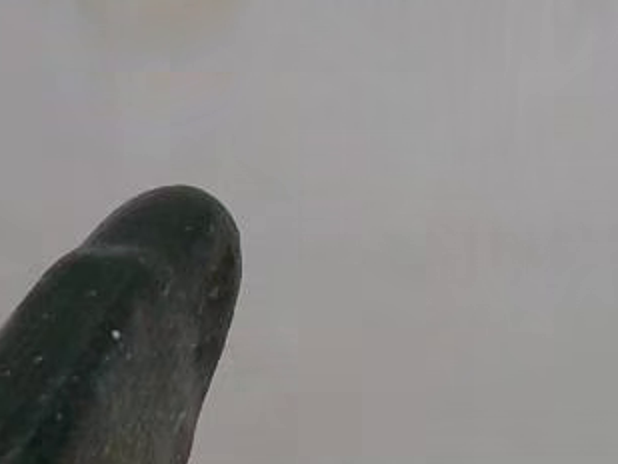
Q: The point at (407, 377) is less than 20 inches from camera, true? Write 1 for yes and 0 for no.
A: 1
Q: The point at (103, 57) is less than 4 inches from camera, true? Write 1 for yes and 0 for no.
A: 0
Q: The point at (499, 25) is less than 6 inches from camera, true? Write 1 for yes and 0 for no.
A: 0
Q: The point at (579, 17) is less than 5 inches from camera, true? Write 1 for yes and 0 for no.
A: 0
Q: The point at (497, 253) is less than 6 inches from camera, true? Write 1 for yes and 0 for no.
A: 0
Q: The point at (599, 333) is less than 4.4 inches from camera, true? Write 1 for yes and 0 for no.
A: 0
